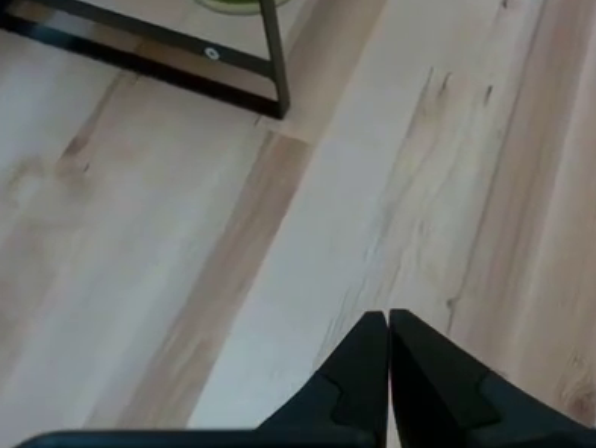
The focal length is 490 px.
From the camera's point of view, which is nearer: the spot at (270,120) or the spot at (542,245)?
The spot at (542,245)
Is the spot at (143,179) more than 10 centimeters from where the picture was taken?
Yes
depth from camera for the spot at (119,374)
23.6 centimeters
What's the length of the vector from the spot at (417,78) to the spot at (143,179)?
17.1 centimeters
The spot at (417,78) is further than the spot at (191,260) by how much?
3.9 centimeters
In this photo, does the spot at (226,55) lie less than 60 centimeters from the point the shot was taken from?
Yes
